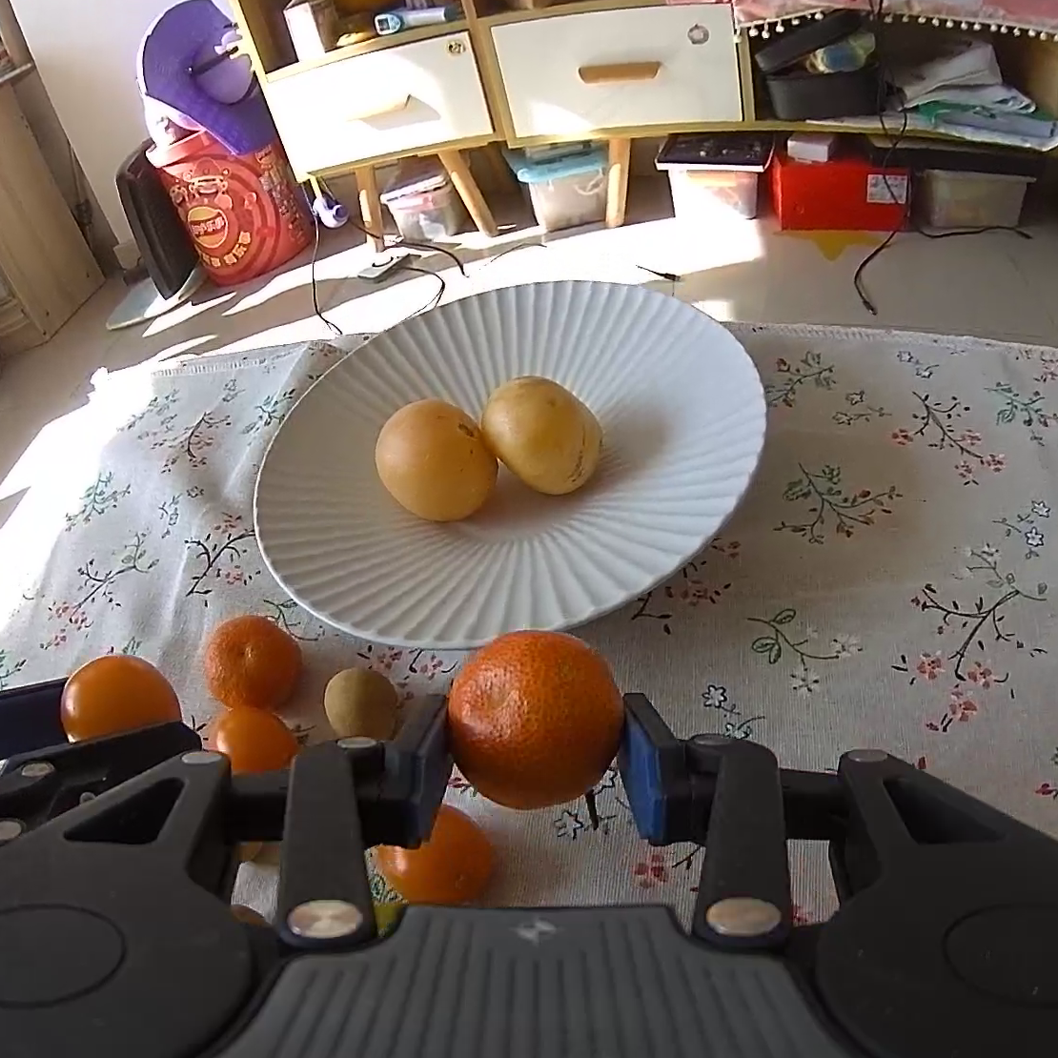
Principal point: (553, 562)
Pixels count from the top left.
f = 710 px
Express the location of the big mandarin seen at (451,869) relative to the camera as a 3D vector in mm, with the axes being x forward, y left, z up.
[181, 22, -89]
